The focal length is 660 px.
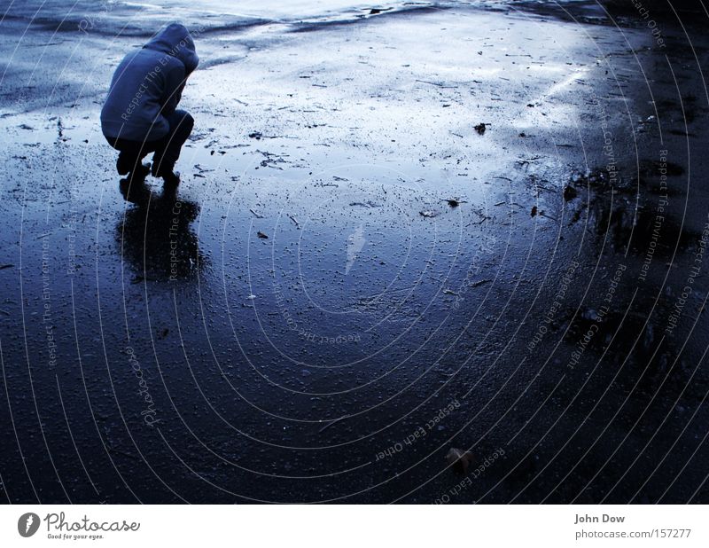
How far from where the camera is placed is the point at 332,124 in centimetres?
614

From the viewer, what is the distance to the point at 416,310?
3.50m

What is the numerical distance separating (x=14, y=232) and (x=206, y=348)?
5.83ft

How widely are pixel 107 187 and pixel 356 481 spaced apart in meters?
3.20

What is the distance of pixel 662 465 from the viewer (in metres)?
2.59

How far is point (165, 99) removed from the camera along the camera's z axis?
473 centimetres

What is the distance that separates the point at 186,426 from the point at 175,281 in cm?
120

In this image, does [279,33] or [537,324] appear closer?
[537,324]

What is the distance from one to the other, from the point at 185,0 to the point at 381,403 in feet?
39.1

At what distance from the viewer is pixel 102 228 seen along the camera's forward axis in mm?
4191

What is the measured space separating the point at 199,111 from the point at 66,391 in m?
4.09

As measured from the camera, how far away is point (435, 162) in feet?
17.7

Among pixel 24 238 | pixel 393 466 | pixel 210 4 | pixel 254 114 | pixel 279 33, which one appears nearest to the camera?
pixel 393 466

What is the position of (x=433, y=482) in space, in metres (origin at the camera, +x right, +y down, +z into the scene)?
(0.30, 0.78, 2.48)

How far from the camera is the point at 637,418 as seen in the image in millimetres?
2836

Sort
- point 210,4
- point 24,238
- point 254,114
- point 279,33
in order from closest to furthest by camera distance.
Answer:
point 24,238 → point 254,114 → point 279,33 → point 210,4

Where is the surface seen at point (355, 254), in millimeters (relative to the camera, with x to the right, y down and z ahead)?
(8, -116, 4020)

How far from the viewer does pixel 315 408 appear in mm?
2824

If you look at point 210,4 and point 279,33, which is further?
point 210,4

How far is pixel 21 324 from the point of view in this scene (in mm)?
3250

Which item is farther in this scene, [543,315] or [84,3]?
[84,3]

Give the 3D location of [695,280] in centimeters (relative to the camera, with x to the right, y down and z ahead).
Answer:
(200, 4, 388)

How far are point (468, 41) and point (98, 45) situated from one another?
212 inches
